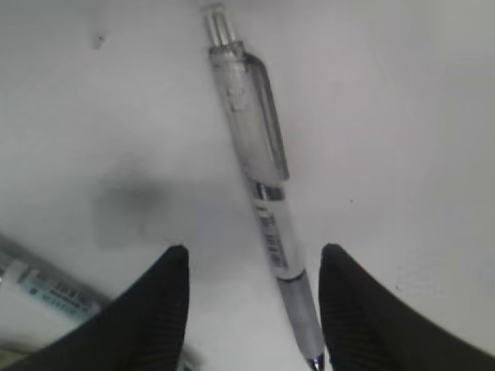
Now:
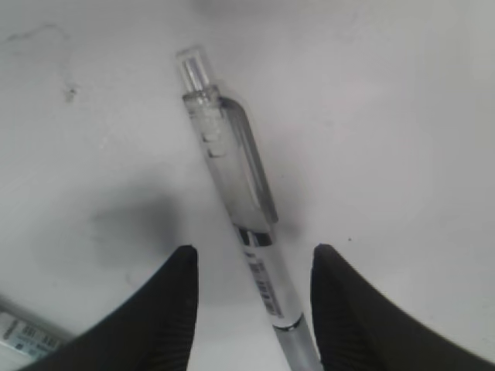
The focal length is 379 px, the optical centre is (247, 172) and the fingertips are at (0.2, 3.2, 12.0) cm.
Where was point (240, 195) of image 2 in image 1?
[257, 150]
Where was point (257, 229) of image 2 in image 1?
[270, 184]
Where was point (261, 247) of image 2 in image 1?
[273, 201]
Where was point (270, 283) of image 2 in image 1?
[279, 237]
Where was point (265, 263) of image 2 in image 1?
[276, 218]
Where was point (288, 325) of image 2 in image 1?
[291, 277]
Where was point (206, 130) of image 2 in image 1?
[230, 84]
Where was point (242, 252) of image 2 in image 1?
[252, 208]
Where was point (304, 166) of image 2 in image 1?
[315, 128]
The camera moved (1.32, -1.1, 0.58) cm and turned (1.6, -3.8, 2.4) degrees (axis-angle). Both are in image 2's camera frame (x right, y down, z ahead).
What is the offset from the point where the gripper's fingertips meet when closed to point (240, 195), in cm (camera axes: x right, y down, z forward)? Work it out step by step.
Match in image 1: (257, 150)
Lens distortion: small
Corrected for the turn = (257, 150) rotated by (-1.6, 3.8, -2.4) degrees = (281, 160)
Shift in x = 281 − 240 = 41 px
Pixels from centre = 281 − 247 = 34 px
Depth = (focal length × move right − pixels from centre × move ahead) / shift = (379 × 1.32 − 34 × 0.58) / 41 = (500.28 − 19.72) / 41 = 480.56 / 41 = 11.7 cm
Right of the camera = (x − centre x) × depth / focal length = (240 − 247) × 11.7 / 379 = -0.2 cm
Down from the camera = (y − centre y) × depth / focal length = (195 − 172) × 11.7 / 379 = 0.7 cm
From the fingertips = (right, down, depth) − fingertips = (-0.2, 0.7, 11.7) − (0.2, 3.2, 12.0) = (-0.4, -2.5, -0.3) cm
If I closed now, would that point be between the fingertips? no
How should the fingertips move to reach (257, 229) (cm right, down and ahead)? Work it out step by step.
Match in image 1: (270, 184)
Lens distortion: small
Corrected for the turn = (270, 184) rotated by (-1.6, 3.8, -2.4) degrees = (296, 193)
Shift in x = 296 − 257 = 39 px
Pixels from centre = 296 − 247 = 49 px
Depth = (focal length × move right − pixels from centre × move ahead) / shift = (379 × 1.32 − 49 × 0.58) / 39 = (500.28 − 28.42) / 39 = 471.86 / 39 = 12.1 cm
Right of the camera = (x − centre x) × depth / focal length = (257 − 247) × 12.1 / 379 = 0.3 cm
Down from the camera = (y − centre y) × depth / focal length = (229 − 172) × 12.1 / 379 = 1.8 cm
From the fingertips = (right, down, depth) − fingertips = (0.3, 1.8, 12.1) − (0.2, 3.2, 12.0) = (0.1, -1.4, 0.1) cm
If I closed now, would that point be between the fingertips? maybe
